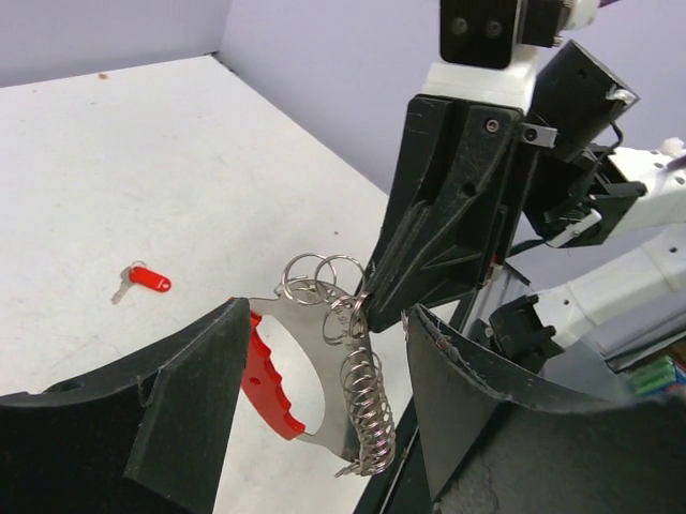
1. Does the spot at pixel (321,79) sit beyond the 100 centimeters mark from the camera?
Nope
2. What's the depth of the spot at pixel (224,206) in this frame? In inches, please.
24.4
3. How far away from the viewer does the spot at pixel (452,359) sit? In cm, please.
9.3
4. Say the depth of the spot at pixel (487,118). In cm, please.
19.7
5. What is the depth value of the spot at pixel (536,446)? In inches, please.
1.9
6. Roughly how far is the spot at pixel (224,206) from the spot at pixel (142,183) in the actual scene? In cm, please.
11.4
